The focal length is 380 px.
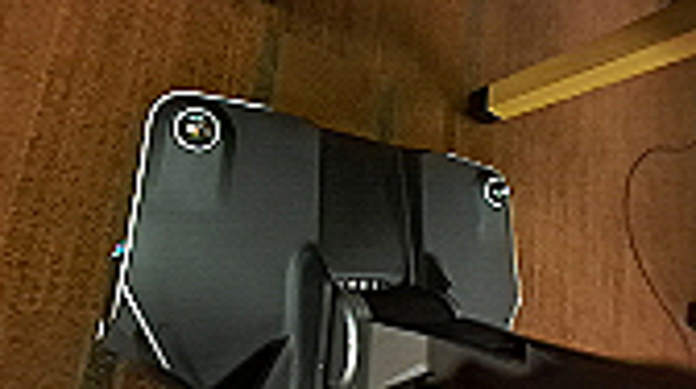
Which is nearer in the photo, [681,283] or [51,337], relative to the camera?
[51,337]

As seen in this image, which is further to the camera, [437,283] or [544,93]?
[544,93]

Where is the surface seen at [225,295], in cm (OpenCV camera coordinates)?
(-14.9, 12.4, 45.9)

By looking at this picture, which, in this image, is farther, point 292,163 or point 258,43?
point 258,43

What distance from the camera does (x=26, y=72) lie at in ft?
2.046

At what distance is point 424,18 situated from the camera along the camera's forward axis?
1.078m

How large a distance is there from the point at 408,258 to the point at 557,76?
0.630 metres

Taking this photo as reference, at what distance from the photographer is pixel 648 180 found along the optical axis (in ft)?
5.428

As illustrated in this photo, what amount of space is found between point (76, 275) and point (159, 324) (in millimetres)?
310

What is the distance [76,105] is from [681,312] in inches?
91.63

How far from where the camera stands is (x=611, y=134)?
153.7 cm

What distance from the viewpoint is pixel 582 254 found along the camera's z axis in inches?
53.79

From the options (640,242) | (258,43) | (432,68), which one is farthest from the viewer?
(640,242)

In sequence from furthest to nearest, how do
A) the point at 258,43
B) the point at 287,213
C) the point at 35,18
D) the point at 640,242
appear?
1. the point at 640,242
2. the point at 258,43
3. the point at 35,18
4. the point at 287,213

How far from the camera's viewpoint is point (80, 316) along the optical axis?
2.011 feet

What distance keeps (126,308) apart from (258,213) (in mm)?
180

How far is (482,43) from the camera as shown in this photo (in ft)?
3.914

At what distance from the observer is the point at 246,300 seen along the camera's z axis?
1.534ft

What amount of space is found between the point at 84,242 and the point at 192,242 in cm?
31.0

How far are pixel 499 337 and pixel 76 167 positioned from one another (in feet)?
2.262

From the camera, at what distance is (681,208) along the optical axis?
1.788 m

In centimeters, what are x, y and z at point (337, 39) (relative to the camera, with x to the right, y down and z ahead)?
(-2.5, -38.4, 92.7)

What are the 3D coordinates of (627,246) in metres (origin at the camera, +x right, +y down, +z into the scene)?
(1.131, 0.209, 1.520)
